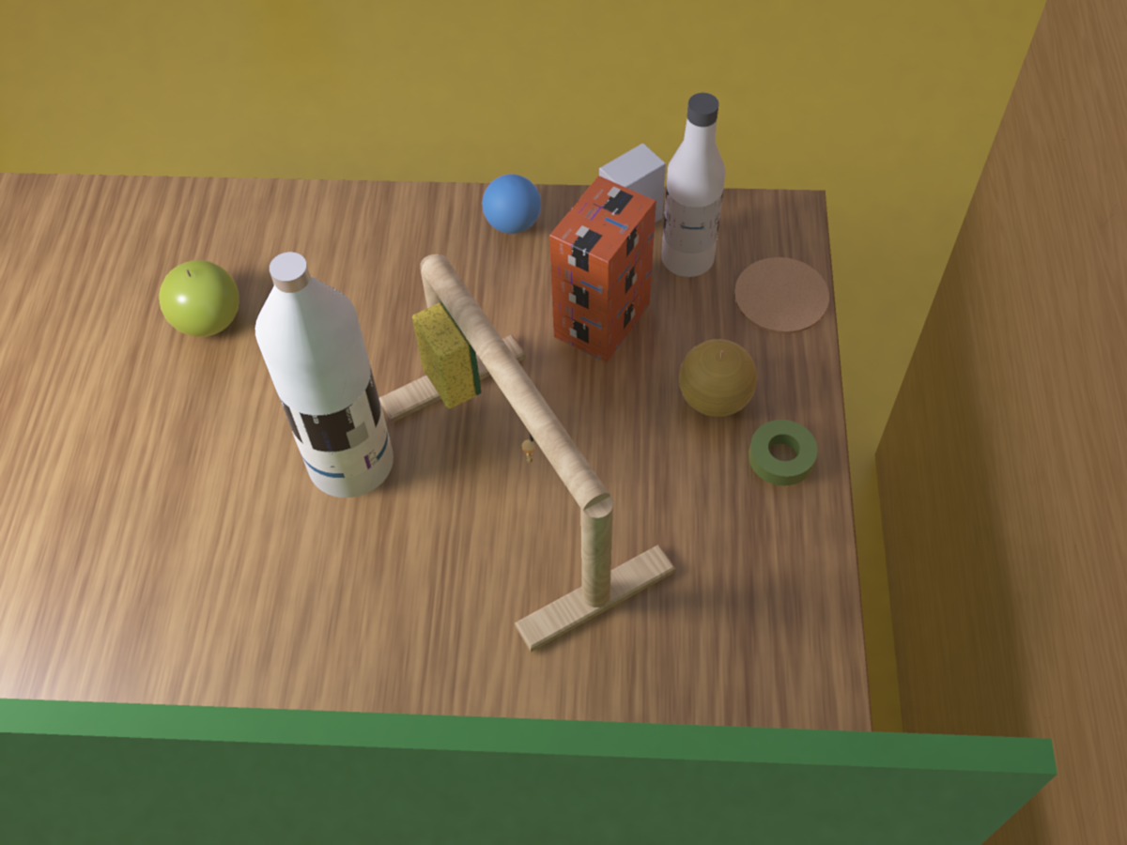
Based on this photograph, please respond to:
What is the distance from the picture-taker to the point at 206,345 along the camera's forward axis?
4.443ft

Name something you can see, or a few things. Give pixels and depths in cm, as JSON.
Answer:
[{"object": "sponge", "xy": [446, 356], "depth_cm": 115.1}]

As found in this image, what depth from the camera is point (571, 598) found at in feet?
3.852

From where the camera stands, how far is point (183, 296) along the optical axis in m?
1.301

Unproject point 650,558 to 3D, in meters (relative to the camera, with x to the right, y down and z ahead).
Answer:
(0.084, 0.131, 1.195)

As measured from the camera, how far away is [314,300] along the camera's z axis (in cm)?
103.2

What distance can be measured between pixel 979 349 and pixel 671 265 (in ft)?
1.215

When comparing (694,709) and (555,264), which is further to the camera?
(555,264)

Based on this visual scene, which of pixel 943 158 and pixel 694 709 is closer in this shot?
pixel 694 709

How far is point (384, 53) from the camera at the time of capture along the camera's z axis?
8.186 ft

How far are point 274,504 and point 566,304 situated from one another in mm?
360

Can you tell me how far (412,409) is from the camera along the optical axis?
129.6cm

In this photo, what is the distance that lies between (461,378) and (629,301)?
0.219 meters

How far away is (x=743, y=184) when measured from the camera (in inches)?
90.17

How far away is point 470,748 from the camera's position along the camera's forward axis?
0.700 m

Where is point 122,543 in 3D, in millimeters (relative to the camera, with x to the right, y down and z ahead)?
(-436, 119, 1228)

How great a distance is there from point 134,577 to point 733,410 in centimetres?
61.4

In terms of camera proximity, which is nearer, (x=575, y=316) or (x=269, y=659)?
(x=269, y=659)
